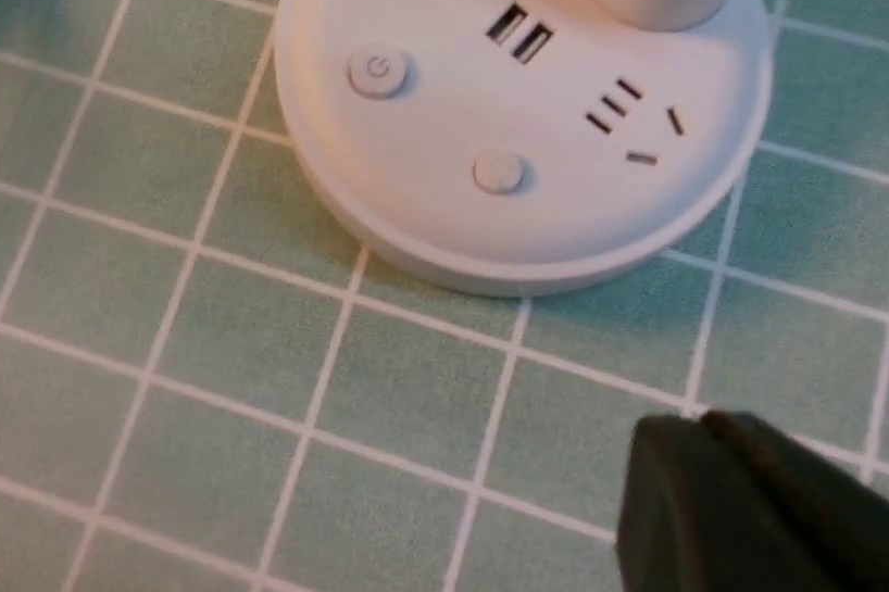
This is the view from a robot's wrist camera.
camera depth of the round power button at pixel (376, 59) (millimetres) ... 261
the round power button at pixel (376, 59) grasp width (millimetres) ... 15
